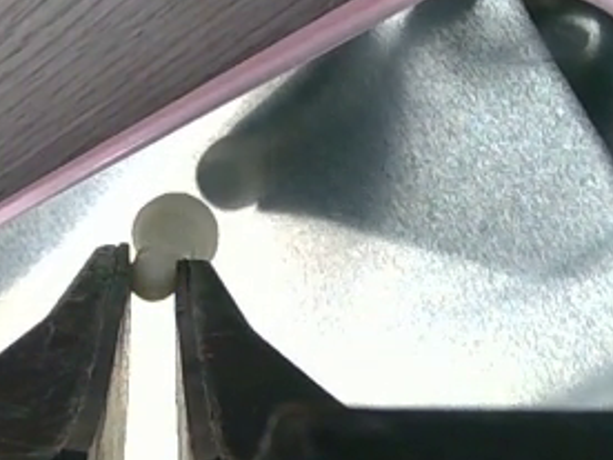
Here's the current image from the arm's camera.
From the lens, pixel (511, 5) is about 14.8 centimetres away.
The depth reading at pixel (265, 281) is 17.6 centimetres.
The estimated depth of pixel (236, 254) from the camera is 17.5 centimetres.
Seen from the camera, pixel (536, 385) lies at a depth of 17.1 centimetres.
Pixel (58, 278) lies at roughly 18.7 centimetres from the camera.
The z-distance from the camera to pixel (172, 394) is 19.0 centimetres.
